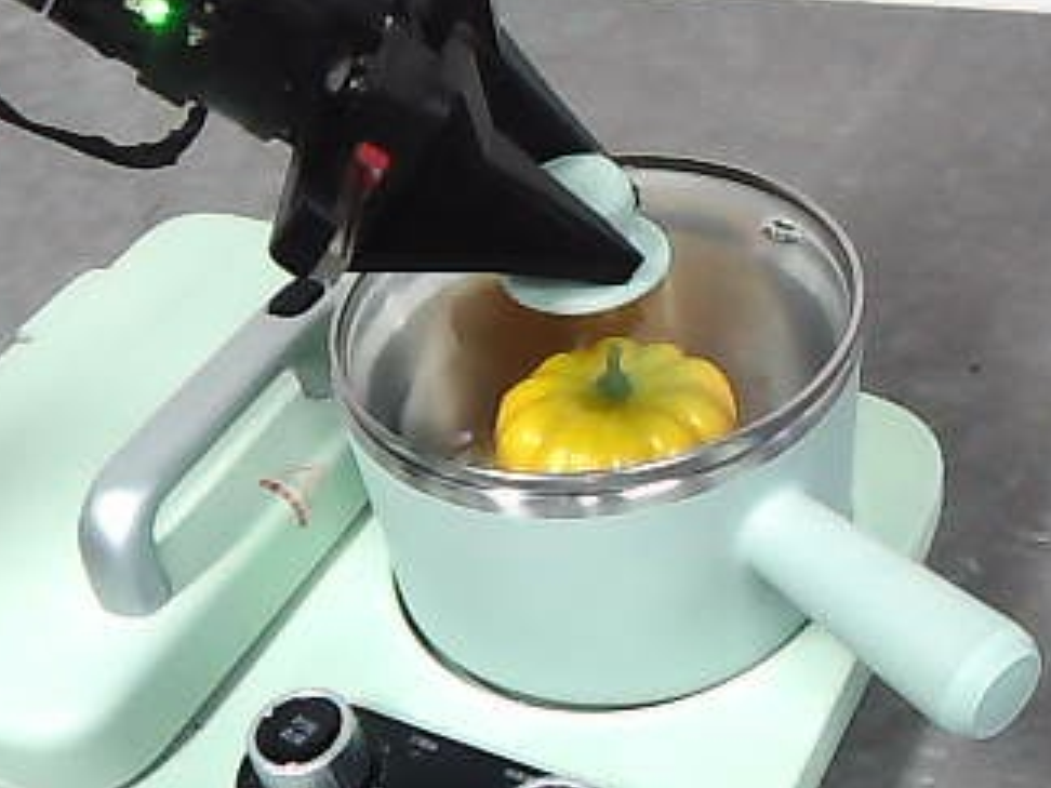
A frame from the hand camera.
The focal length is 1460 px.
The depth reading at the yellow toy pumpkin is 45.4 centimeters.
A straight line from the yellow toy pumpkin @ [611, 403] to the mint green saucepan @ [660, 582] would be 7.9 centimeters long.
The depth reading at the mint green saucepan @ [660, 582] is 39.9 centimeters.
